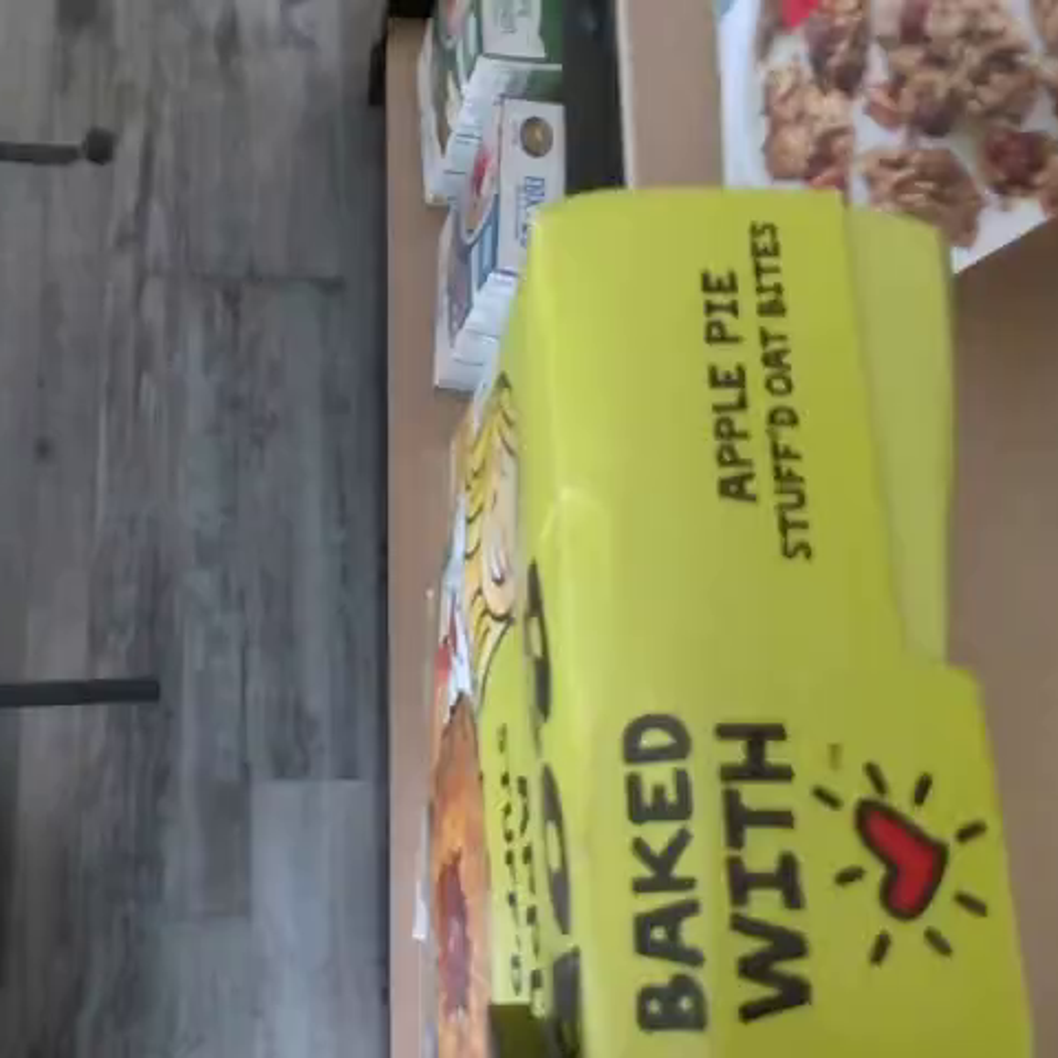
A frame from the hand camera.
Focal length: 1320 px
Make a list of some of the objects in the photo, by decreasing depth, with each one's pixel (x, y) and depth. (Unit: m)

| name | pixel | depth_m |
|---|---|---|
| green and white box | [474, 54] | 0.896 |
| green and white box | [521, 159] | 0.862 |

